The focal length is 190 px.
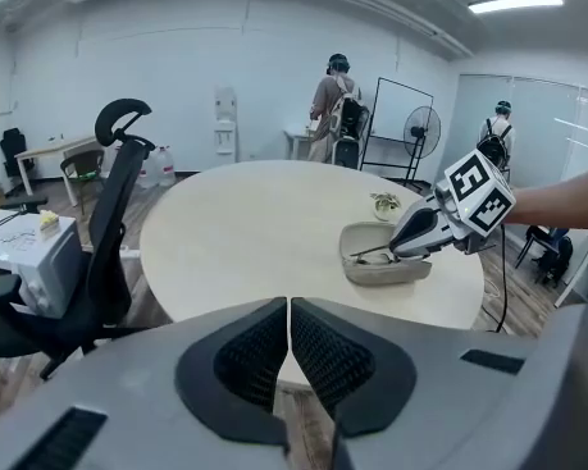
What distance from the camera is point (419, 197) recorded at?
763 mm

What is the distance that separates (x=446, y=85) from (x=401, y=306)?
4419mm

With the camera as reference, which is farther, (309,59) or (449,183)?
(309,59)

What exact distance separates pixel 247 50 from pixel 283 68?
542 millimetres

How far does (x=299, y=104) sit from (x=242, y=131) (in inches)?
35.49

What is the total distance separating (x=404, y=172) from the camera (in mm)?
3403

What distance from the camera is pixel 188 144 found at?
2.33 m

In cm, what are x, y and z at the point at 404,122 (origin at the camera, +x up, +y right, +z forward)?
(176.5, 182.0, 258.0)

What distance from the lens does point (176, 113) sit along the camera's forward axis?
2.04m

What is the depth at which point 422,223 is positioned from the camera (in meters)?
0.30

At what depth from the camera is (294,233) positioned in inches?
17.94

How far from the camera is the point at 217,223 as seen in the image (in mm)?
447

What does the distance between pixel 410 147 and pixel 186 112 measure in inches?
131.61

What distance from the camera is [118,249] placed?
21.71 inches

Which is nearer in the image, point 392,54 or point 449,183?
point 449,183

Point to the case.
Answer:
[386, 263]

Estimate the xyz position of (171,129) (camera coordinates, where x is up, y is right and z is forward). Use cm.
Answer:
(142.4, -172.3, 215.0)

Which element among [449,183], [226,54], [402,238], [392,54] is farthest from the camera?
[392,54]
